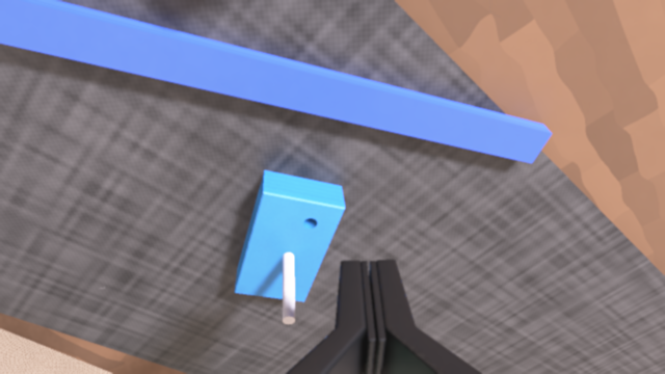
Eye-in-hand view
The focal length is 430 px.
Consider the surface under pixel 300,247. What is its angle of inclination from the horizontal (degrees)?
0

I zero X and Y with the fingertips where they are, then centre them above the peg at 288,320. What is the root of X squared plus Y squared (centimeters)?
5.3

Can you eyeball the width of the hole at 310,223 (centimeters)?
0.6

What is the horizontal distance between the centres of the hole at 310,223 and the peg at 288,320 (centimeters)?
2.2

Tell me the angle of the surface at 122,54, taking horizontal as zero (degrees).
0

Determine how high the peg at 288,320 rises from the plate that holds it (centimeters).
3.3

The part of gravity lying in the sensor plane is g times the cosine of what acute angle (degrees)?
52

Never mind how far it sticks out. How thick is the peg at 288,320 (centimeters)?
0.5

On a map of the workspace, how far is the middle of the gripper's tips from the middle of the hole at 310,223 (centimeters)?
3.1

